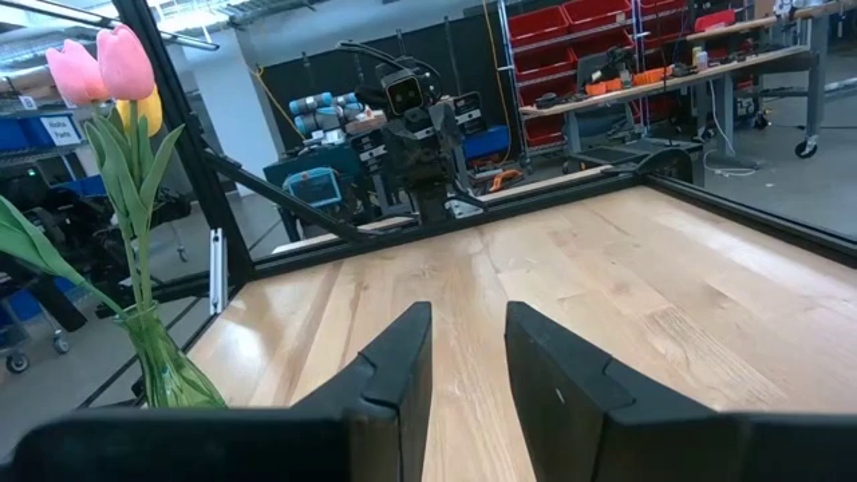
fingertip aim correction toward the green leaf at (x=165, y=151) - 0.224 metres to the left, 0.003 metres up
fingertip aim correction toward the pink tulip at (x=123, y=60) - 0.231 metres to the left, 0.070 metres up
